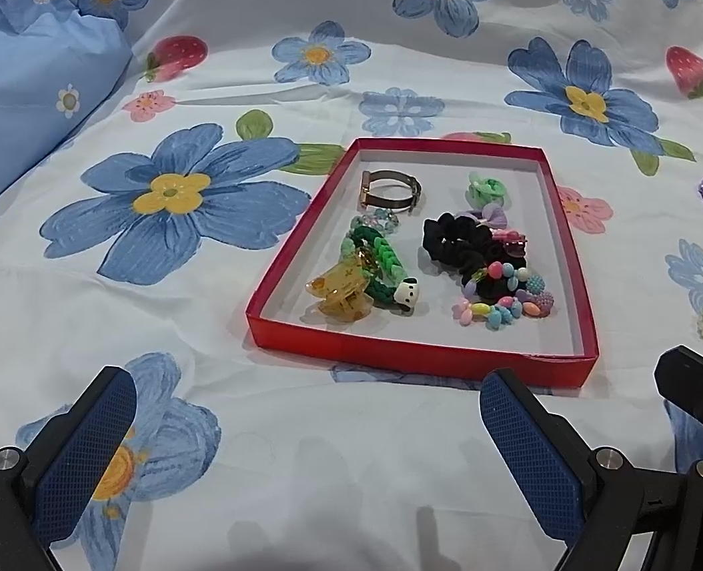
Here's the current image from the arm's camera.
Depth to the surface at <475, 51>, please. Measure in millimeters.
Around 542 mm.

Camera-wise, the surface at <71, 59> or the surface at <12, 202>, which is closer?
The surface at <12, 202>.

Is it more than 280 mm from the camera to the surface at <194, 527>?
No.

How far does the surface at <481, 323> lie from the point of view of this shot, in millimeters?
Around 262 mm.

